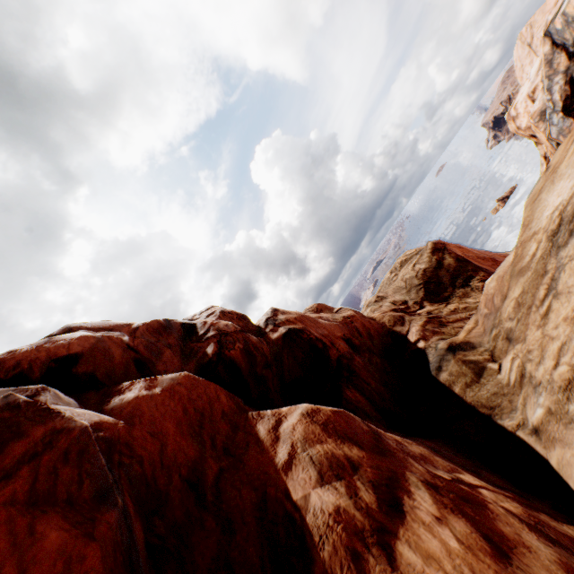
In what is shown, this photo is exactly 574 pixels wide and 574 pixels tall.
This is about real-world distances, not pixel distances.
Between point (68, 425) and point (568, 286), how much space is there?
8965mm

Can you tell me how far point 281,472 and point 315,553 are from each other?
1.25m

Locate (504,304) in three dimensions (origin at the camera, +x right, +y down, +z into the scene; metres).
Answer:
(6.58, 0.53, 8.68)

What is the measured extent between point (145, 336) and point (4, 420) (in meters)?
6.03

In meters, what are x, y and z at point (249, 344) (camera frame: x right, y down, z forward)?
(-1.29, 2.01, 9.97)

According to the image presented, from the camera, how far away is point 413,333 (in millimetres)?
12898

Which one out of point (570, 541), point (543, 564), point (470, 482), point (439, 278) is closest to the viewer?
point (543, 564)

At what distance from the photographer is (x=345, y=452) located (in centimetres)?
471

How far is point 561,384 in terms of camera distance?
18.9 ft

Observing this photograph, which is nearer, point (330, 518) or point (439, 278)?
point (330, 518)

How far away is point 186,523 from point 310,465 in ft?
6.29

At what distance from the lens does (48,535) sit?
2.20 meters

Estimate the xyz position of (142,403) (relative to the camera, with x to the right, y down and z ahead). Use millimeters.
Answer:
(-2518, 2019, 4988)

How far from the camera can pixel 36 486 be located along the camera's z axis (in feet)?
8.04

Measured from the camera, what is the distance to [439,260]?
17.1 meters

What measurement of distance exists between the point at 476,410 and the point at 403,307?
9538 millimetres

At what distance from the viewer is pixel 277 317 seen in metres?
12.5

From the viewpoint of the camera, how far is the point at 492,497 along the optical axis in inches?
174

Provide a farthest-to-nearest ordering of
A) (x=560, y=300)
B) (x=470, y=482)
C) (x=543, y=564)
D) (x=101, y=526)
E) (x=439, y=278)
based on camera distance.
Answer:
(x=439, y=278) → (x=560, y=300) → (x=470, y=482) → (x=543, y=564) → (x=101, y=526)

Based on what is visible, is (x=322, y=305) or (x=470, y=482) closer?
(x=470, y=482)

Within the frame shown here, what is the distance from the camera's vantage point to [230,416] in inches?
239

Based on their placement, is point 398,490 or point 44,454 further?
point 398,490

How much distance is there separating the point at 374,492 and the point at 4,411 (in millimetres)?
4464
